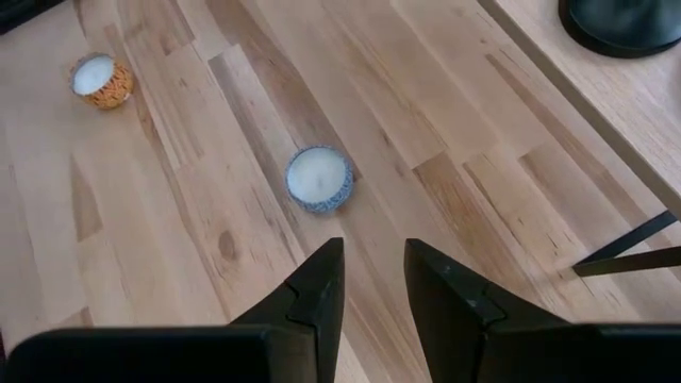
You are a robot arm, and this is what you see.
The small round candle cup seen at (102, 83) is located 42 centimeters from the end effector's fingertips.
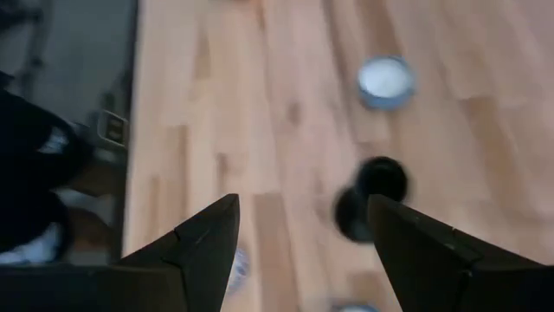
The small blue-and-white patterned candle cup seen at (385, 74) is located 28 centimeters from the end effector's fingertips.
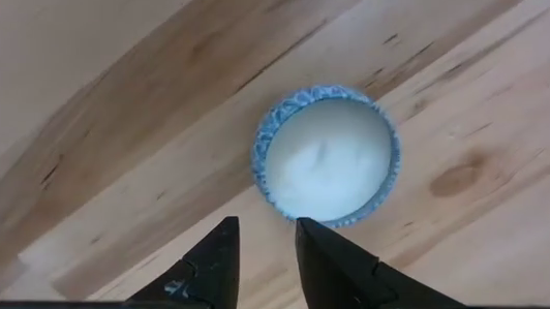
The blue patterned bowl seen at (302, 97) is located 6 centimeters from the end effector's fingertips.
